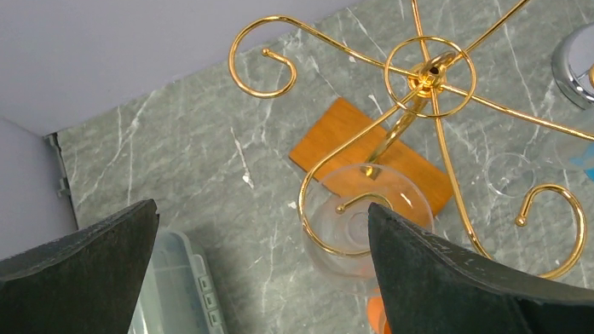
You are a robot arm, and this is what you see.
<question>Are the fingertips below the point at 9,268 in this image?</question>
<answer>No</answer>
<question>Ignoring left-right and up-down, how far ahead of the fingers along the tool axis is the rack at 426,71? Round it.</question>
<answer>About 11 cm</answer>
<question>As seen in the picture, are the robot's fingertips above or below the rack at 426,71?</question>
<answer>Below</answer>
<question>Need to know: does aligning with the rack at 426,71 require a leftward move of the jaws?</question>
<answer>No</answer>
